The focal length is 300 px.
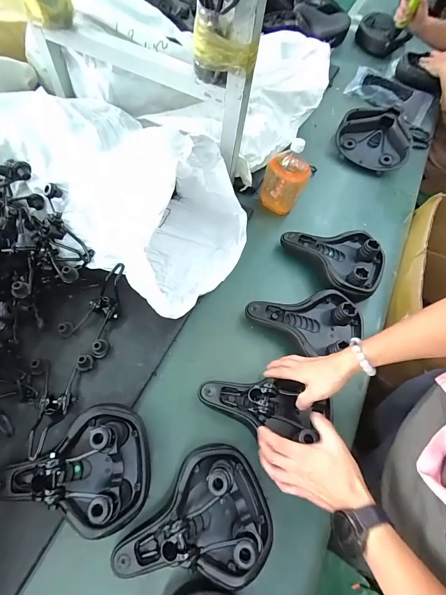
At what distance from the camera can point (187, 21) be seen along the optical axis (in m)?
1.079

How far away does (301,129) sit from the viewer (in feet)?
3.347

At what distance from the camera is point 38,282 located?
24.12 inches

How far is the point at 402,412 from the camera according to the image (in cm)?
56.3

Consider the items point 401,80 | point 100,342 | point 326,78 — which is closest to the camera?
point 100,342

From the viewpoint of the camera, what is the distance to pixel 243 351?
2.439ft

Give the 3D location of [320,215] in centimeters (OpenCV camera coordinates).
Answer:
(28.9, -24.5, 89.9)

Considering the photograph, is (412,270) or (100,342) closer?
(100,342)

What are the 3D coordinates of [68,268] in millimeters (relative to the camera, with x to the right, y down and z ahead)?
(-304, -56, 568)

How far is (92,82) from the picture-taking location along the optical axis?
71.1 cm

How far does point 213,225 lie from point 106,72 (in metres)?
0.455

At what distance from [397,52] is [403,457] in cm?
171.7

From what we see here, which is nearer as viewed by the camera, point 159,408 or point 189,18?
point 159,408

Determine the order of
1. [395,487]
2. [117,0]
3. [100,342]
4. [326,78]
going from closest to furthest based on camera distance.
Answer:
[395,487] < [100,342] < [117,0] < [326,78]

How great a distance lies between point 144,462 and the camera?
0.527m

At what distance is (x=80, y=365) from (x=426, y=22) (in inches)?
72.02

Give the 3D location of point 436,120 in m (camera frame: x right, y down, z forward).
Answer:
(0.829, -0.691, 1.185)

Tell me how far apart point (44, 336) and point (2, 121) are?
1.589ft

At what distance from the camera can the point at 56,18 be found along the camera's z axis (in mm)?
596

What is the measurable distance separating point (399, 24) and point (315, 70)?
0.660 metres

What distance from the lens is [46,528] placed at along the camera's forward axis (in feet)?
1.619

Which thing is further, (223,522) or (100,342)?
(100,342)

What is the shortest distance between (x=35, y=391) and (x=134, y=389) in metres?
0.185
